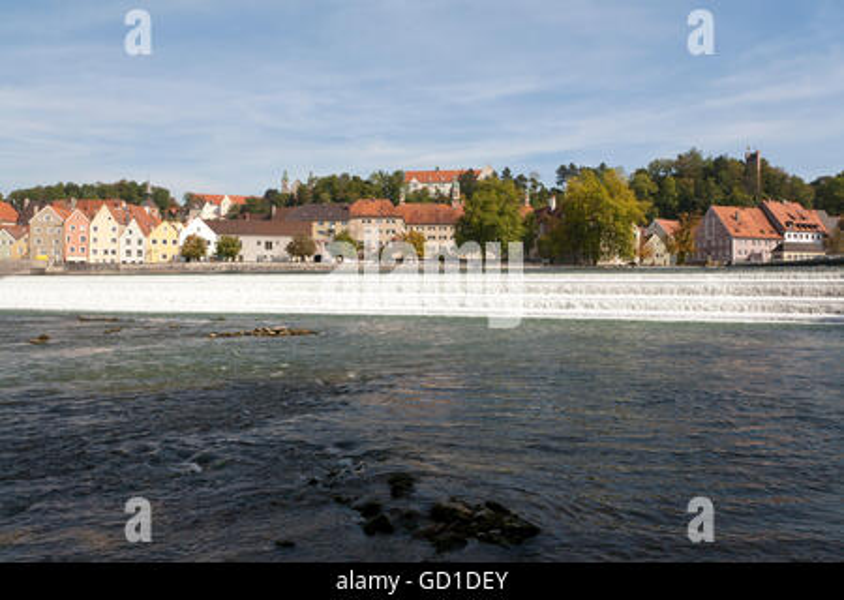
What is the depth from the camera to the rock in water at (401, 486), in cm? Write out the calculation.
Opposite edges: (386, 481), (416, 481)
Physical size across the view ≈ 26.4 cm
Apparent size = 416 - 386 = 30 px
Focal length ≈ 700 px
Distance = focal length * physical size / apparent size = 700 * 26.4 / 30 = 616.0 cm
